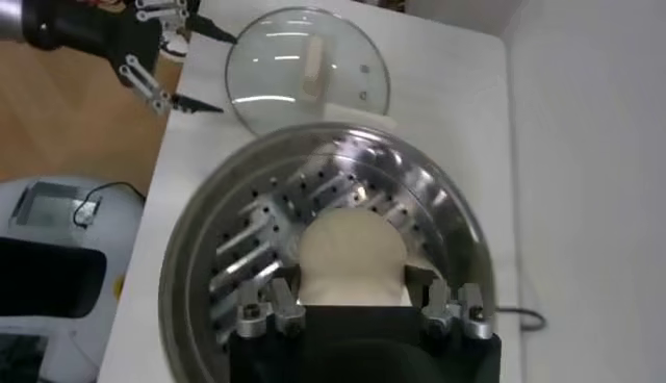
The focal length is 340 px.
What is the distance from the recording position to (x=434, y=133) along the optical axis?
1.938 feet

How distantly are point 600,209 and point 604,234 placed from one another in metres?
0.033

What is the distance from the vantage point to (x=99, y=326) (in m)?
0.898

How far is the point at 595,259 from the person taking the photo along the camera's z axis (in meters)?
0.434

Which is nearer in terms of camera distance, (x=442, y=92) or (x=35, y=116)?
(x=442, y=92)

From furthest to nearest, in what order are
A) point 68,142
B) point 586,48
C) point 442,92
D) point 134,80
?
point 68,142, point 442,92, point 586,48, point 134,80

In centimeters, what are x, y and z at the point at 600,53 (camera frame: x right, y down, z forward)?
(37.4, -19.7, 47.8)

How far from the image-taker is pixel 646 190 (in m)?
0.388

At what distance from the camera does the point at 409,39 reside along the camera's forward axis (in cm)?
63.6

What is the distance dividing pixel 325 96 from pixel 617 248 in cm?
45.4

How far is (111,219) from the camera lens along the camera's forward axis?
3.192 ft

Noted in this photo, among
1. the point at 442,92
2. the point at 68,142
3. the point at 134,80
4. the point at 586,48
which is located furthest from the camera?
the point at 68,142

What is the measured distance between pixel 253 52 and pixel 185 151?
0.203 metres

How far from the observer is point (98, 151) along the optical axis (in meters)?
1.178

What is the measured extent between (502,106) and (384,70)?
0.233 metres

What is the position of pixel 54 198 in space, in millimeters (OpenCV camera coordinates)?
(-809, 15, 967)

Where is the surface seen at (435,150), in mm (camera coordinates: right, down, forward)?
(169, -73, 582)

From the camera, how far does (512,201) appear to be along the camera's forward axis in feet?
1.908

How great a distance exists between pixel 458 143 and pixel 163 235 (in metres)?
0.491

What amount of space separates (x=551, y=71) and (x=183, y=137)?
0.606 meters

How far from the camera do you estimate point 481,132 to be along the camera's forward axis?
608 mm

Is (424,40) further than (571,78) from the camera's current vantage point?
Yes

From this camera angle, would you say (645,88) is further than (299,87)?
No
